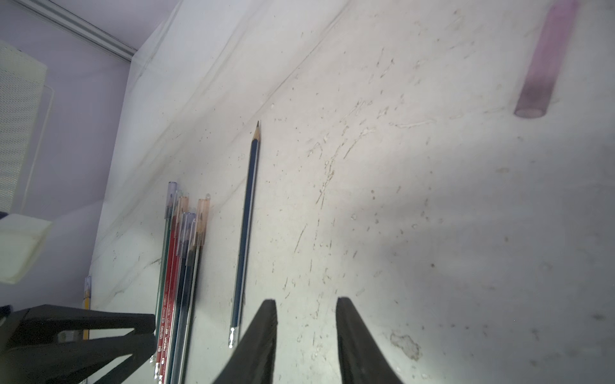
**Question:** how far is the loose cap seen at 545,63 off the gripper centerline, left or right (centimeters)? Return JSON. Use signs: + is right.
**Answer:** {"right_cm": 10.5}

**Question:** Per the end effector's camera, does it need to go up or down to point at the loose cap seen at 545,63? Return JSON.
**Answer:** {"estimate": "up"}

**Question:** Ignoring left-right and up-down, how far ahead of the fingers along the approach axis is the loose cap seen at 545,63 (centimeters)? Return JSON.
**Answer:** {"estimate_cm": 4.5}

